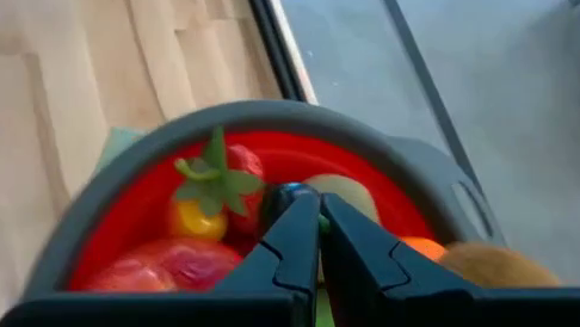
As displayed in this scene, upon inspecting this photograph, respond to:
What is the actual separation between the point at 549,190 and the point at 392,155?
6.372ft

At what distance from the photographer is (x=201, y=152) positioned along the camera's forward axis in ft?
0.543

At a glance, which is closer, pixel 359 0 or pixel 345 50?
pixel 345 50

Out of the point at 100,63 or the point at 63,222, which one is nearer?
the point at 63,222

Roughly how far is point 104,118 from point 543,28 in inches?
98.60

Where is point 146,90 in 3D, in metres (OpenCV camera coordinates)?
(-0.145, -0.074, 0.388)

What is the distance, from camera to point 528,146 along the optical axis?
5.947 ft

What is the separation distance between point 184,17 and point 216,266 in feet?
1.178

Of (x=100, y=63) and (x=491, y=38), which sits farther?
(x=491, y=38)

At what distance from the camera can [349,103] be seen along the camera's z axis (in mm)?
1528

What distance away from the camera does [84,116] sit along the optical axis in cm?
35.9

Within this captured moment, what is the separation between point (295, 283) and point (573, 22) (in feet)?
9.539

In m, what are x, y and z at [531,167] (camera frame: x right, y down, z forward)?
(1.108, 0.019, 1.774)

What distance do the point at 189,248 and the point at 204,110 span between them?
0.059 m

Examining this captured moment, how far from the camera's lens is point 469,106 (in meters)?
1.762

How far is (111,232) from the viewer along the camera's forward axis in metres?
0.154

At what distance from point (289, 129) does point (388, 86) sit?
5.010 feet

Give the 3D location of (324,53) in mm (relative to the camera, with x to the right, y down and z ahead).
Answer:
(137, -446, 1559)

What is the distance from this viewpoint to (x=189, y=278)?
0.139 m

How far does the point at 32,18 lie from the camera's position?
36.8 cm

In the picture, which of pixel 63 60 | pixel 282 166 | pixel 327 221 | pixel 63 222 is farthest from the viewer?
pixel 63 60

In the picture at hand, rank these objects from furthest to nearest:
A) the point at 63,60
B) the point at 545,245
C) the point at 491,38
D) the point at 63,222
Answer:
1. the point at 491,38
2. the point at 545,245
3. the point at 63,60
4. the point at 63,222

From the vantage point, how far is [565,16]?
7.388ft
